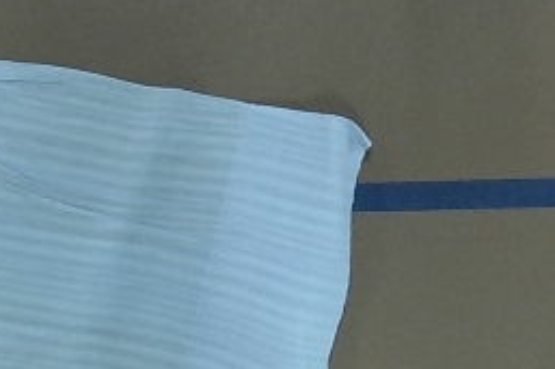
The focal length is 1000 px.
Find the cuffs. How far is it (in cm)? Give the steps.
Position in the image: (286, 268)
Edge pixels: (207, 270), (345, 294)
Apparent size = sqrt((345 - 207)**2 + (294 - 270)**2) = 140 px
Real size ~ 4.8 cm
Distance from the camera = focal length * real size / apparent size = 1000 * 4.8 / 140 = 34.3 cm
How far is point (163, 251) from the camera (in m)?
0.346
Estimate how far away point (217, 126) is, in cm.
34.4
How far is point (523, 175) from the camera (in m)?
0.338
